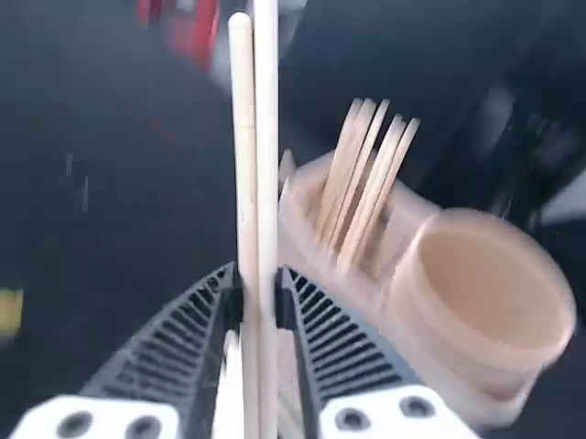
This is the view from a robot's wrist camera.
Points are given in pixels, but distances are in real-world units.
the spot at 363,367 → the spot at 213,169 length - 14.5in.
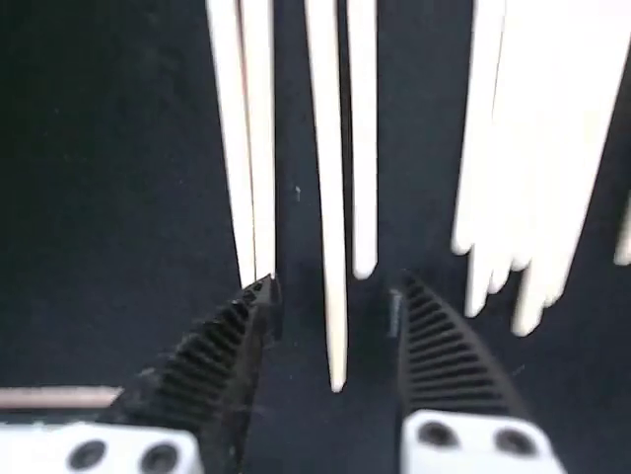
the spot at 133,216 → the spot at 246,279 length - 1.5in.
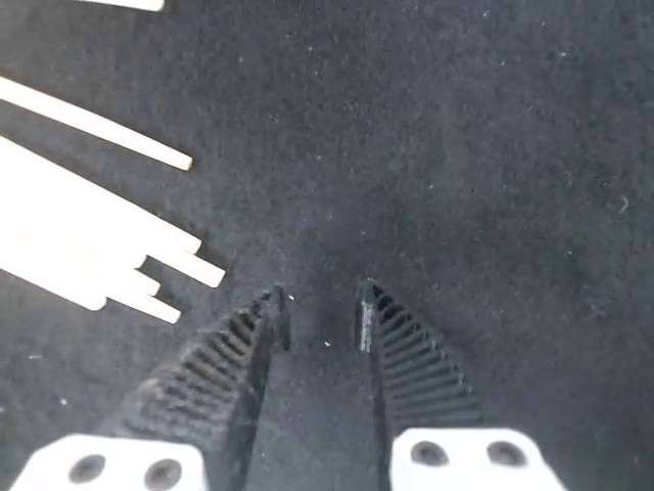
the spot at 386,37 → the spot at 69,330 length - 5.1in.
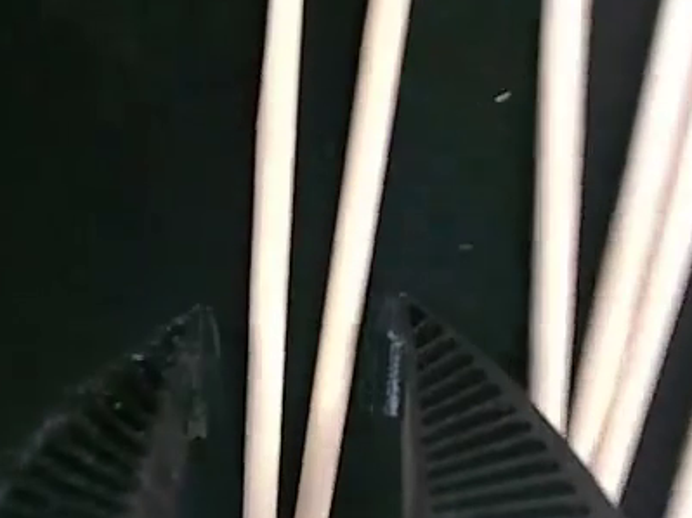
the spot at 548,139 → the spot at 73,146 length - 2.9in.
